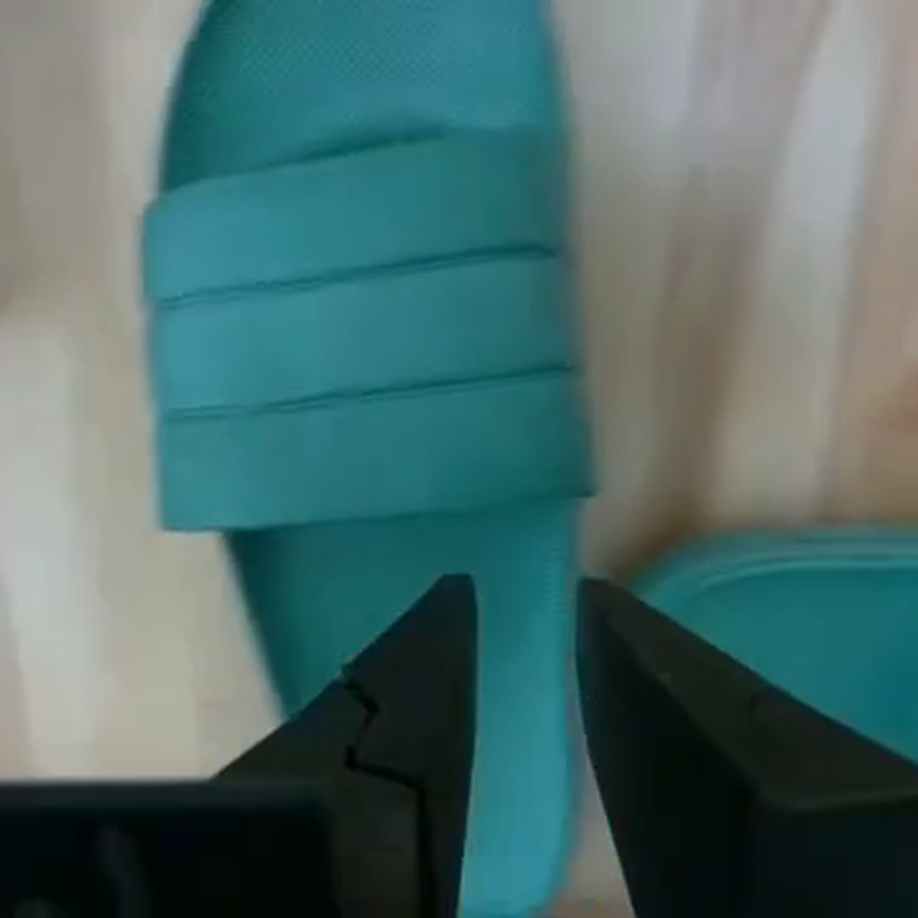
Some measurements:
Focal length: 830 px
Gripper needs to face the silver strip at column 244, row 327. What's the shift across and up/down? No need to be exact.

not found

